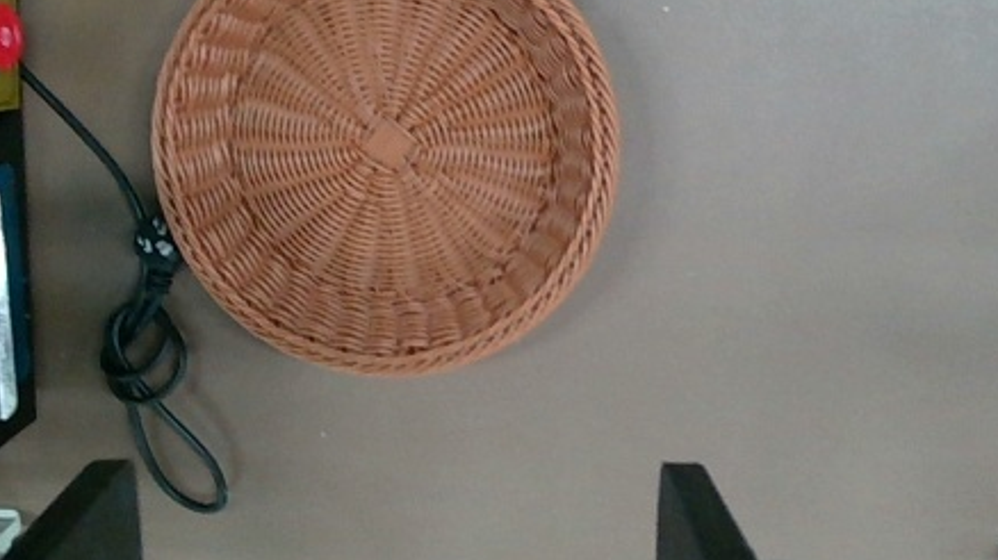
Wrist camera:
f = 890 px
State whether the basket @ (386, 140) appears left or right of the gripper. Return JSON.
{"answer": "left"}

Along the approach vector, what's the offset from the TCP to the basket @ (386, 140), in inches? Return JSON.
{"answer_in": 17.1}

